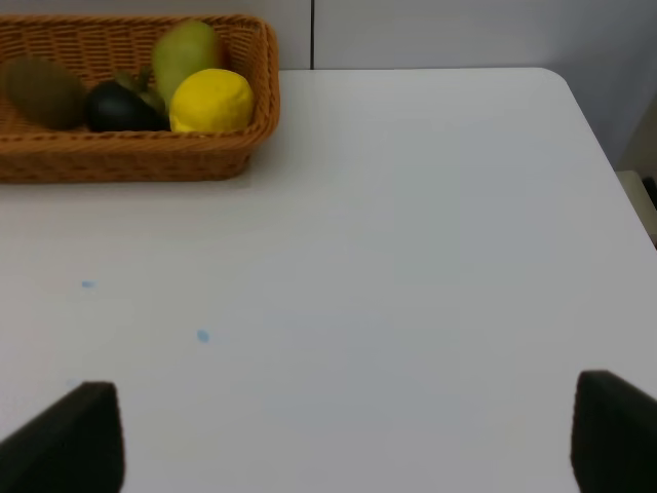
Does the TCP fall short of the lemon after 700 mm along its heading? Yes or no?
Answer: No.
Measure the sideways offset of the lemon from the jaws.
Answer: 97 mm left.
